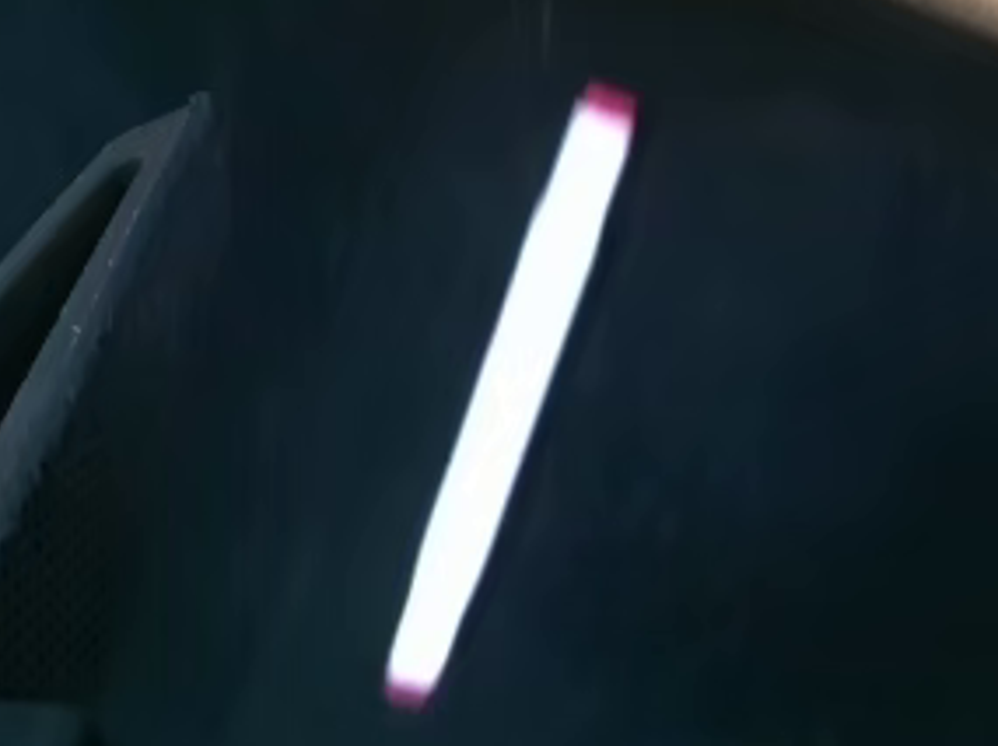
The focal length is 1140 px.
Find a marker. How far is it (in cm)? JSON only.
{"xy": [597, 145], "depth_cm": 26.2}
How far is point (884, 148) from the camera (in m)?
0.265
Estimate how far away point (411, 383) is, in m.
0.273
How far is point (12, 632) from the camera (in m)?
0.077
